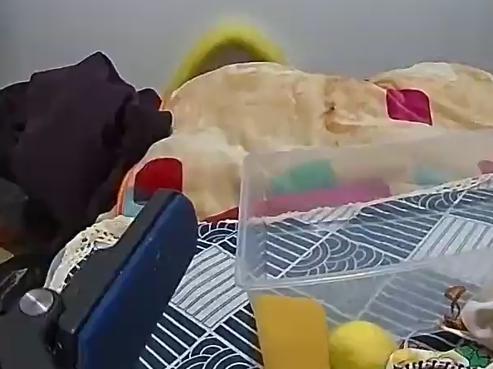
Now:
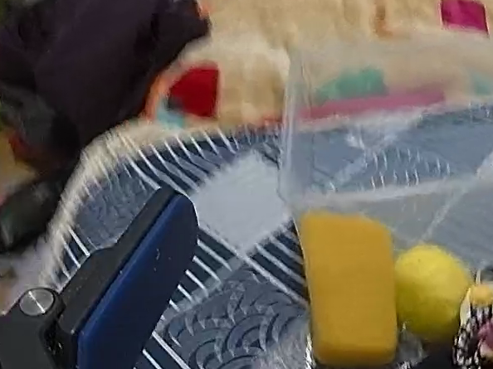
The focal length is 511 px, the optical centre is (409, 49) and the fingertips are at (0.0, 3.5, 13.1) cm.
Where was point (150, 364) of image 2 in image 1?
out of view
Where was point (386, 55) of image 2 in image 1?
[334, 149]
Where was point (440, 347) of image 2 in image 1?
out of view
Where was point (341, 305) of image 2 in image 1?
[287, 364]
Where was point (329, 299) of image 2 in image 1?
[277, 360]
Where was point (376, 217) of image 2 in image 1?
[319, 297]
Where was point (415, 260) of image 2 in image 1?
[350, 332]
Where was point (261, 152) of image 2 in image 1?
[221, 244]
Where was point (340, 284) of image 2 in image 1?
[286, 348]
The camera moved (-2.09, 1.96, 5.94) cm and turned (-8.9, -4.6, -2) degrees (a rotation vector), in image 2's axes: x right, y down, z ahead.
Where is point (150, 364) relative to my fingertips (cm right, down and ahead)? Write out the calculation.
Match in image 1: out of view, so can't triangulate
Depth by eye ≈ 19.9 cm
Right of the camera ≈ -13.2 cm
Down from the camera ≈ 16.1 cm
Offset = (right, down, depth) − fingertips = (-13.2, 16.1, 19.9) − (0.0, 3.5, 13.1) = (-13.2, 12.6, 6.8) cm
Between the fingers? no
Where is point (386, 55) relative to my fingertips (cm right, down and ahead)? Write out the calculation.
Match in image 1: (334, 149)
Lens distortion: too large to triangulate
Depth by eye ≈ 37.8 cm
Right of the camera = (x − centre x) × depth ÷ focal length = (386 − 409) × 37.8 ÷ 511 = -1.7 cm
Down from the camera = (y − centre y) × depth ÷ focal length = (55 − 49) × 37.8 ÷ 511 = 0.4 cm
Offset = (right, down, depth) − fingertips = (-1.7, 0.4, 37.8) − (0.0, 3.5, 13.1) = (-1.7, -3.1, 24.7) cm
Between the fingers? no
